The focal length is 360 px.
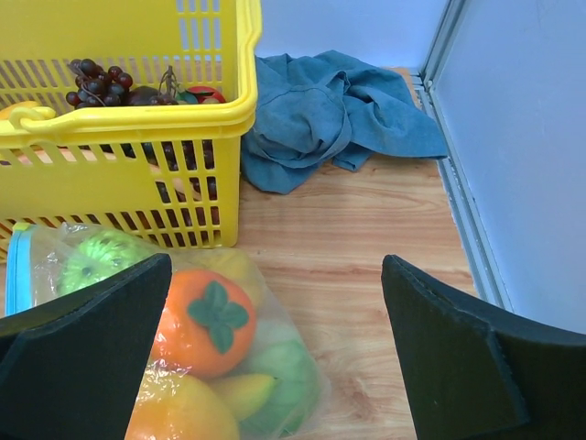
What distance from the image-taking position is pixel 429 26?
2.180 ft

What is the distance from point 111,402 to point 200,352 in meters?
0.145

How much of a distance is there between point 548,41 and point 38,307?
0.531 meters

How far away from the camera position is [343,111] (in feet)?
1.591

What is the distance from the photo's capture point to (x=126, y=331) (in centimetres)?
11.0

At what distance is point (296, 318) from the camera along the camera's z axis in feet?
1.342

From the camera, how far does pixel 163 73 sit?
52.1cm

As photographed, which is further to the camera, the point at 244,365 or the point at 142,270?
the point at 244,365

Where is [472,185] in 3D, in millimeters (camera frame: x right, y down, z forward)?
(284, -50, 554)

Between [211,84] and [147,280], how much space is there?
0.477 metres

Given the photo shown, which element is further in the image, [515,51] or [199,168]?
[515,51]

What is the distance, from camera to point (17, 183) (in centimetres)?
28.9

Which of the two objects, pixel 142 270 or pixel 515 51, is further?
pixel 515 51

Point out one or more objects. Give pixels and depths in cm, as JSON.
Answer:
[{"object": "orange fruit", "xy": [206, 321], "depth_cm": 25.2}]

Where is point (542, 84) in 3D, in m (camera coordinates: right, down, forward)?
(0.296, -0.156, 0.413)

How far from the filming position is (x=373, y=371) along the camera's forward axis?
37.9 cm

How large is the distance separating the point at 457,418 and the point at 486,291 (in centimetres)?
41.0

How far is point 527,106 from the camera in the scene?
1.434 ft
